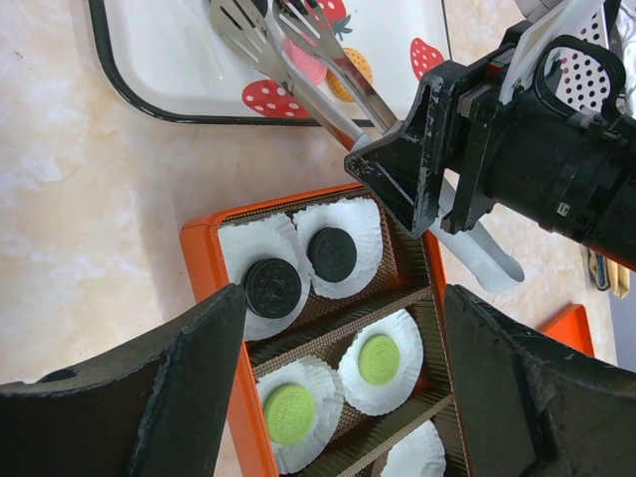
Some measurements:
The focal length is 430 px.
Does the spot at 3,440 appear closer to the camera than the spot at 21,114 in this picture? Answer: yes
camera to the spot at 51,40 distance pls
A rough figure will do. Answer: 270 millimetres
Need depth of the spot at 164,230 from the camera. A rough figure will do. Answer: 302 millimetres
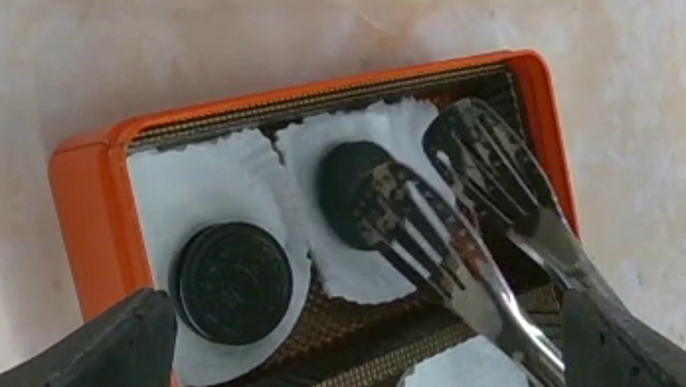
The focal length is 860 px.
Does the spot at 171,160 appear closer to the camera than the spot at 542,202 in this picture? Answer: yes
camera to the spot at 123,255 distance pls
A rough figure will do. Answer: 261 millimetres
Need depth of the spot at 544,230 from the camera. A rough figure will do. Answer: 368 millimetres
